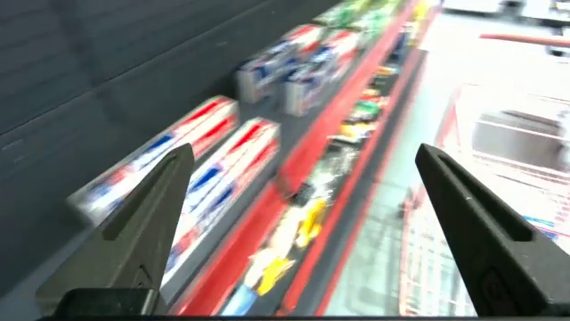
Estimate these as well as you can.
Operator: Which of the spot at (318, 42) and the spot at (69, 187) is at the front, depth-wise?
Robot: The spot at (69, 187).
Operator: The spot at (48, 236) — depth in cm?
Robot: 31.8 centimetres.
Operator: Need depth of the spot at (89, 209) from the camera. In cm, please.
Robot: 28.3 centimetres.
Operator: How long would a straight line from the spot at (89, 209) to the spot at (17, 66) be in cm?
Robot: 23.0 centimetres.
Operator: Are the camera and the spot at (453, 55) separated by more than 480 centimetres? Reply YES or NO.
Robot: NO.
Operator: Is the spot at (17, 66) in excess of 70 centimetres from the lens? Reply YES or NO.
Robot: NO.
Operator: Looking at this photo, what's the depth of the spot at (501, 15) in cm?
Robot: 338.5 centimetres.
